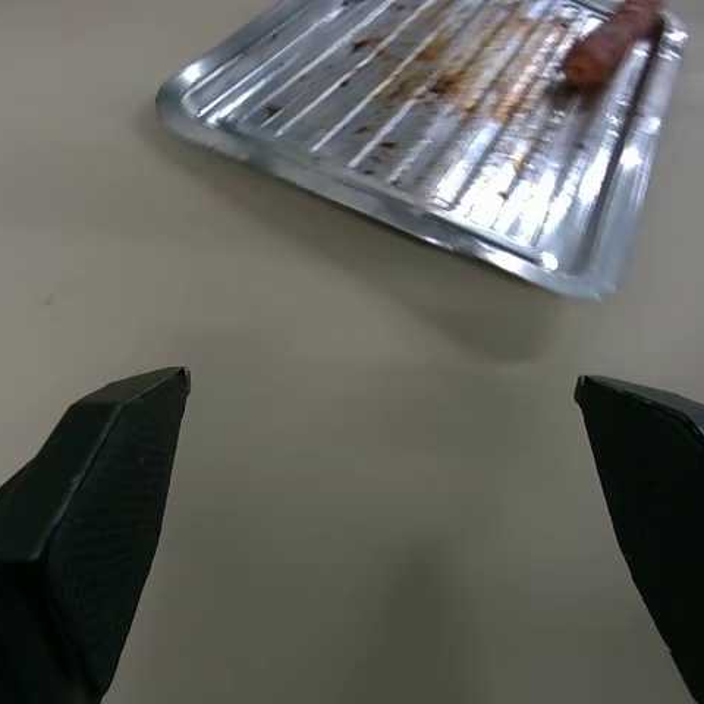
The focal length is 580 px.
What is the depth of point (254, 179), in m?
0.175
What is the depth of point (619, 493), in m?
0.085
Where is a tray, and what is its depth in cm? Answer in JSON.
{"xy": [429, 116], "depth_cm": 20.5}
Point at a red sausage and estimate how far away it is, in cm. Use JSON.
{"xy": [593, 62], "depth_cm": 23.1}
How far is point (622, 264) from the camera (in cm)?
17.2
